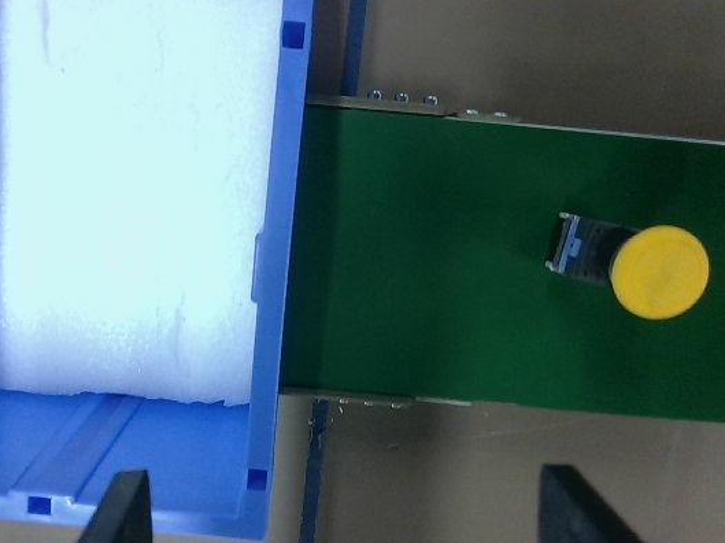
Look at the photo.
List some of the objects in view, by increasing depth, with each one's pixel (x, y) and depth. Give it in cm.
- yellow round cap: [661, 272], 27.7 cm
- green conveyor belt: [420, 243], 34.4 cm

